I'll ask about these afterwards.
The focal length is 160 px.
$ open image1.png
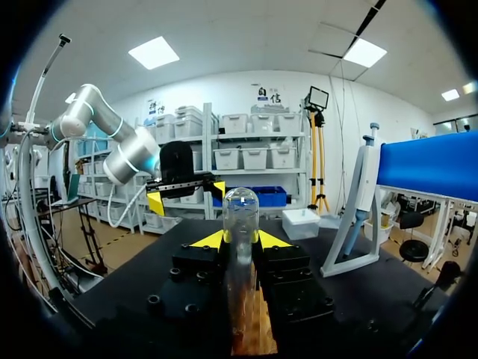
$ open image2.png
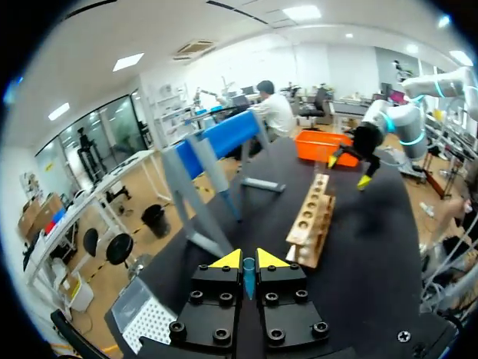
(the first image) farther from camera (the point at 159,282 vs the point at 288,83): The point at 288,83.
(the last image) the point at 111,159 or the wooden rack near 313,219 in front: The wooden rack near 313,219.
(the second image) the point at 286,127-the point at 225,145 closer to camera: The point at 225,145.
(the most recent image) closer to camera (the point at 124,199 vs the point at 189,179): The point at 189,179.
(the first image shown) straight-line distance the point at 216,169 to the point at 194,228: 4.3 feet.
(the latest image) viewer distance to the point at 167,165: 0.8 feet.
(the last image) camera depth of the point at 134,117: 14.9 feet.
